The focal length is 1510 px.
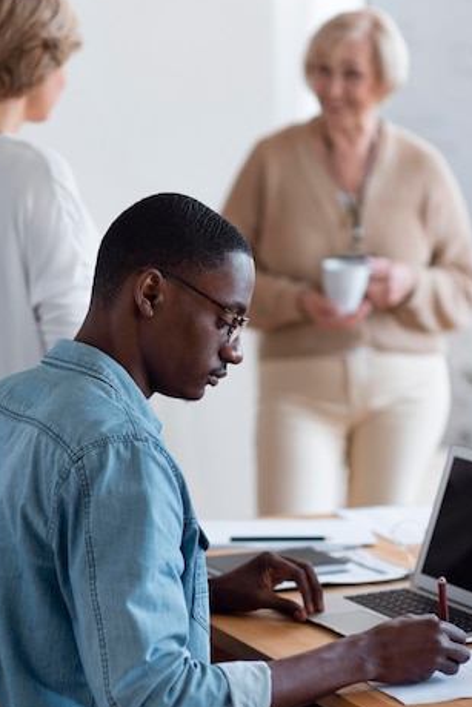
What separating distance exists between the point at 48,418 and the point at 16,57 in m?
1.22

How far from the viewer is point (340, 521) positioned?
8.62ft

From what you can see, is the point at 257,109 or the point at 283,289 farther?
the point at 257,109

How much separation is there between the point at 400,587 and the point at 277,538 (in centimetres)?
38

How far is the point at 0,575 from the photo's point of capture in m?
1.51

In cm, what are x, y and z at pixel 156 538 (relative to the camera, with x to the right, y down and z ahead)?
(-8, 18, 144)

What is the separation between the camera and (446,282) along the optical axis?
3423 millimetres

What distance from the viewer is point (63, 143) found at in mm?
4447

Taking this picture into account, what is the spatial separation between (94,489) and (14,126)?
132cm

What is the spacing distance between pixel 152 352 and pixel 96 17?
119 inches

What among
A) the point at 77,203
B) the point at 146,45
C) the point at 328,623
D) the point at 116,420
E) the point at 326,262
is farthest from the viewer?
the point at 146,45

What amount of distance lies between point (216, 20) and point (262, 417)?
1601 mm

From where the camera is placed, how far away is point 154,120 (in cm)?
450

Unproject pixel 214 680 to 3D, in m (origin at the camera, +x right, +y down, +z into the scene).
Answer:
(-0.02, 0.32, 1.47)

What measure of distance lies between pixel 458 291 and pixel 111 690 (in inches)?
85.7

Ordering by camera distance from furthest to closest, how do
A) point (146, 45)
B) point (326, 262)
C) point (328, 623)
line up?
point (146, 45) → point (326, 262) → point (328, 623)

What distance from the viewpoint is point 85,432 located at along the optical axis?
4.83 feet

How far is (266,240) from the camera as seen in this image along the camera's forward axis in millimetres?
3457

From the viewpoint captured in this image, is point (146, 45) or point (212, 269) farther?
point (146, 45)

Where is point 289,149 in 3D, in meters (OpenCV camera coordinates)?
(0.12, -0.47, 3.47)

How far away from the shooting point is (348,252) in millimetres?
3423

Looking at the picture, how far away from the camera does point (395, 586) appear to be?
2.19 m

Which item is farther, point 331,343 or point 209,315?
point 331,343
